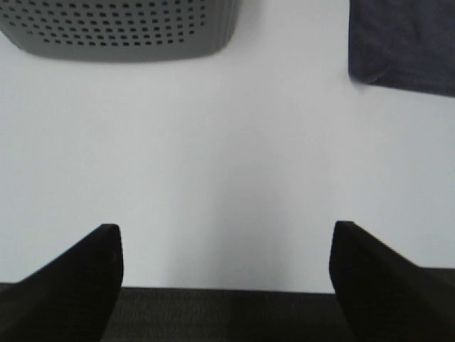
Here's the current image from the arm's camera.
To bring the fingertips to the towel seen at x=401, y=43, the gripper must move 19.9 centimeters to the right, 4.9 centimeters up and 30.8 centimeters forward.
